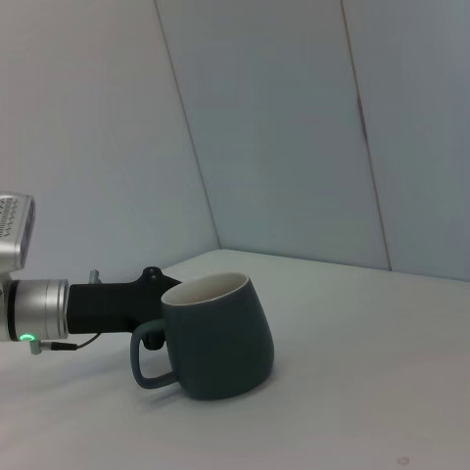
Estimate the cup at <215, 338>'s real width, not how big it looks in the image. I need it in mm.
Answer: About 128 millimeters.
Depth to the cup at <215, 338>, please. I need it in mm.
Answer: About 494 millimeters.
